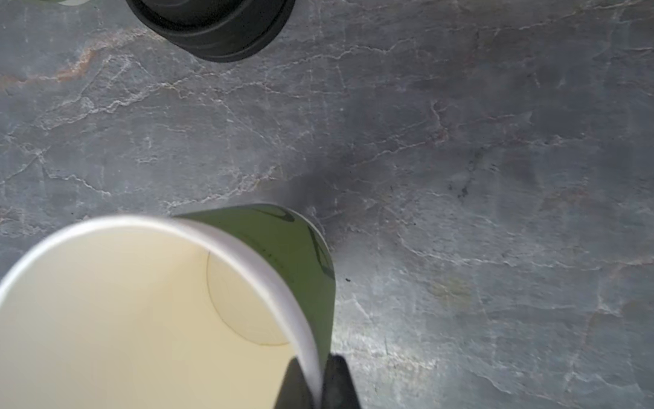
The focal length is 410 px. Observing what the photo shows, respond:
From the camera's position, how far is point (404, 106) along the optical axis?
22.1 centimetres

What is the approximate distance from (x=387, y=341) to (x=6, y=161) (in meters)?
0.27

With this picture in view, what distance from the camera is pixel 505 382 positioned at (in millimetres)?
230

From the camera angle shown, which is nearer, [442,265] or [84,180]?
[442,265]

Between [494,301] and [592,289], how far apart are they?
0.155 ft

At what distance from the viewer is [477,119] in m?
0.22

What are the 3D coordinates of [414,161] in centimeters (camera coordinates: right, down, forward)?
(4.8, -2.3, 22.4)

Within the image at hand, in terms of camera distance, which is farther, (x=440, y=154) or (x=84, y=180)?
(x=84, y=180)

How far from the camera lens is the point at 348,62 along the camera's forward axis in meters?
0.22

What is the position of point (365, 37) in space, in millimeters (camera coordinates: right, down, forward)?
(21, -89, 220)

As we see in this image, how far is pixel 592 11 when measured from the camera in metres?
0.20

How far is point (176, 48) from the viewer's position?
0.24 m

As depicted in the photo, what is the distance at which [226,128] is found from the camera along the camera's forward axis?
0.24 metres

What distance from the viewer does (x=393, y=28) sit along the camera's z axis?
8.52 inches

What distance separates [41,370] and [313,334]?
0.256ft

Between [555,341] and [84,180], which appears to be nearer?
[555,341]

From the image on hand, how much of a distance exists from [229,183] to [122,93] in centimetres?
9.0

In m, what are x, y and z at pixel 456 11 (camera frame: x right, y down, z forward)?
(0.069, -0.098, 0.210)

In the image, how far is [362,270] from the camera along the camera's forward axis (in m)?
0.23

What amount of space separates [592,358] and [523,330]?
0.03 metres

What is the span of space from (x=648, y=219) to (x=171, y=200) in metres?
0.26
